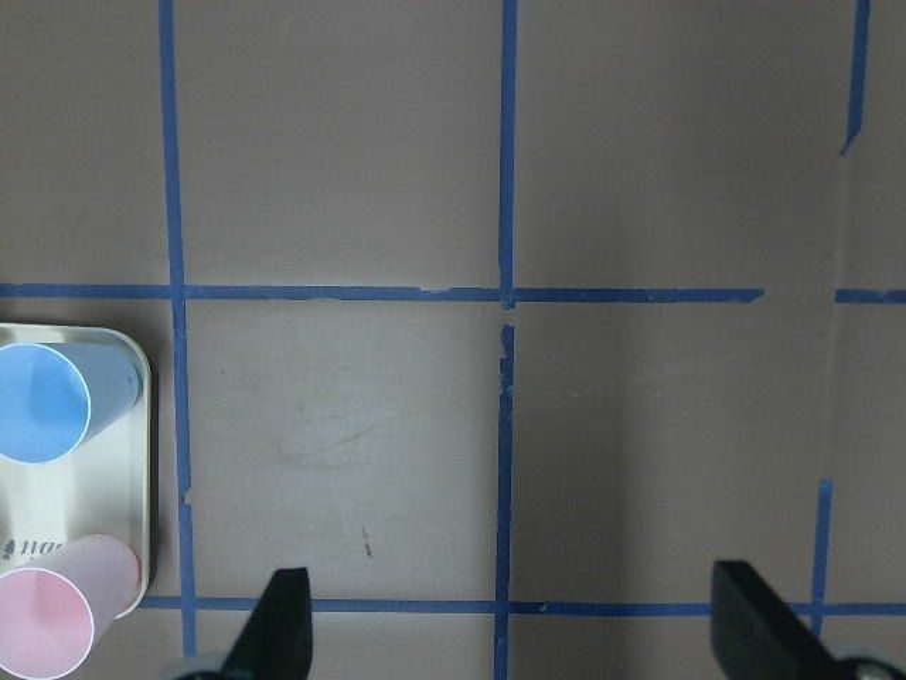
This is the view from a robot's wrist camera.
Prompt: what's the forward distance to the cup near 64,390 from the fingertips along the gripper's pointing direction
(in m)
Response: 0.298

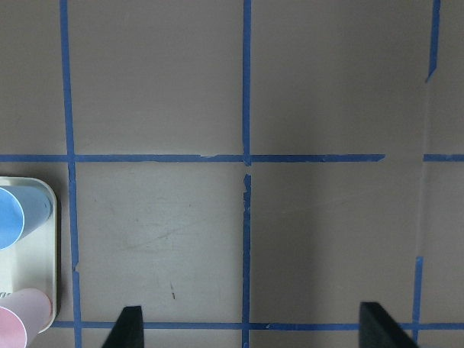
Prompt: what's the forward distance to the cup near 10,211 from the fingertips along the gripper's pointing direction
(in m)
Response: 0.306

